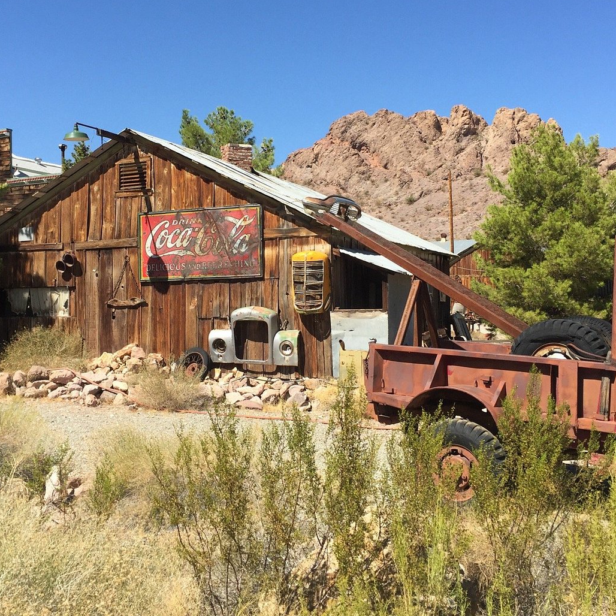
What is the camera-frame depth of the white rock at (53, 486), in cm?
572.7
